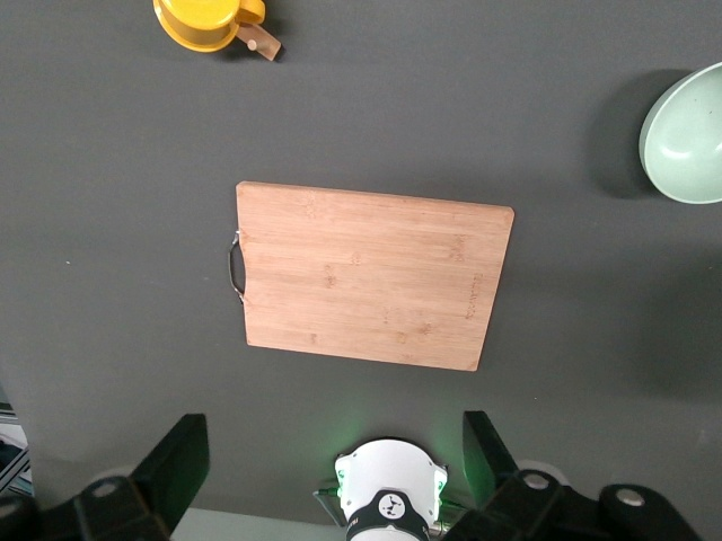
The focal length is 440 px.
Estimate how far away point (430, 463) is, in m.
0.71
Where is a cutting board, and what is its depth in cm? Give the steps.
Location: (375, 276)
Edges: (245, 264), (495, 289)
Span in the image = sqrt((495 - 245)**2 + (289 - 264)**2) = 251 px
True span ~ 32.4 cm
Distance = focal length * true span / span in the image = 440 * 32.4 / 251 = 56.8 cm
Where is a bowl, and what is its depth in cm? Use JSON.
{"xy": [680, 140], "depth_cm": 45.9}
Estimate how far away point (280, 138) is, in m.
0.51
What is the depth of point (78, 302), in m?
0.64
